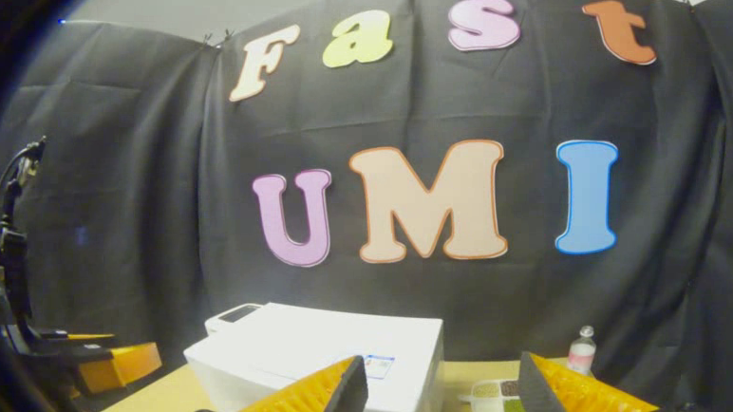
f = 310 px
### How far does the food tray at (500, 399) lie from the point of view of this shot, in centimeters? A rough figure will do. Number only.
48

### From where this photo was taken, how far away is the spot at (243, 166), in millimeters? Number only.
895

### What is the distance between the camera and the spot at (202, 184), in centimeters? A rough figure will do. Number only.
97

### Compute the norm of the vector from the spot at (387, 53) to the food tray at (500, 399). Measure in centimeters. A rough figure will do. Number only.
99

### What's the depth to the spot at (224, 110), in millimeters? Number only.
945

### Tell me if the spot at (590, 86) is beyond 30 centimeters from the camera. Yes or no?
yes

